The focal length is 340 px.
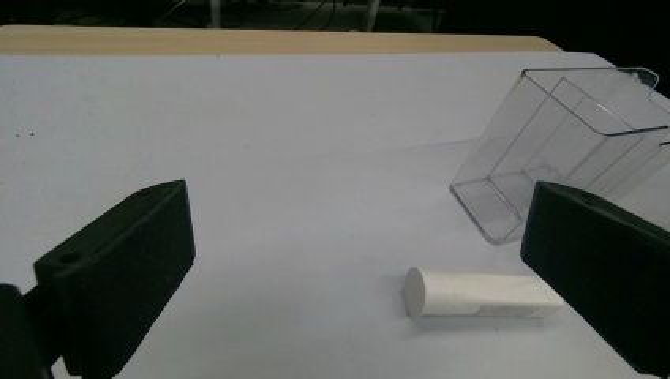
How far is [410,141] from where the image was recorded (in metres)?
0.30

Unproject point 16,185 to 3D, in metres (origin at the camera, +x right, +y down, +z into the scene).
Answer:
(-0.183, -0.002, 0.196)

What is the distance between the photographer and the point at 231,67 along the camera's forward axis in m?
0.33

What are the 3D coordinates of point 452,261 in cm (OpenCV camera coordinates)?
(7.8, 4.8, 22.4)

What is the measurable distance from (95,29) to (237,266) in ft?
1.06

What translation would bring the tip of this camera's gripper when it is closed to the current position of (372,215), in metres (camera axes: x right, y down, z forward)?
(0.016, 0.012, 0.124)

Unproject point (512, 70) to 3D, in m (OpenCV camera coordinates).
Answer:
(0.235, -0.156, 0.446)

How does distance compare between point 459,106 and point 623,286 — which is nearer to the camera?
point 623,286

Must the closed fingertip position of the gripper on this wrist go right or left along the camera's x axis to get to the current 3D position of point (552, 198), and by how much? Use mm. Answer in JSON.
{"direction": "right", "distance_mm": 43}

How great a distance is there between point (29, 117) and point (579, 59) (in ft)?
2.20

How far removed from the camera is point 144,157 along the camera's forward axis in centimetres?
23.0

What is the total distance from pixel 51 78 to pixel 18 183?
0.11m

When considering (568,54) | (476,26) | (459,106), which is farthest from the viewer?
(476,26)

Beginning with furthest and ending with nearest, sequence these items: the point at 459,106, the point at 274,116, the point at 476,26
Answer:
the point at 476,26 → the point at 459,106 → the point at 274,116

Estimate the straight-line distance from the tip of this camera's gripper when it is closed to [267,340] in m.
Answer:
0.10

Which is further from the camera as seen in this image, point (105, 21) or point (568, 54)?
point (105, 21)

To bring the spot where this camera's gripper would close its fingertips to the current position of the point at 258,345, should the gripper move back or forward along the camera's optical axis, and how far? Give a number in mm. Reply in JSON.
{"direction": "forward", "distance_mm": 53}

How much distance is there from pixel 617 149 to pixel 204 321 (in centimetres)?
23.1

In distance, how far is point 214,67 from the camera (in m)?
0.32

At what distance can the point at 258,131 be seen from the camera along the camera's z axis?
10.68 inches

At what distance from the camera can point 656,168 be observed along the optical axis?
0.770 feet

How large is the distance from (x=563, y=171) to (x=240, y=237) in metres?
0.18

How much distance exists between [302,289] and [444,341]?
83 mm

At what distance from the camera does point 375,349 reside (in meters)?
0.18

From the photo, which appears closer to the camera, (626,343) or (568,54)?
(626,343)

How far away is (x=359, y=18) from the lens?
2.03m

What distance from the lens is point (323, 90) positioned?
328 mm
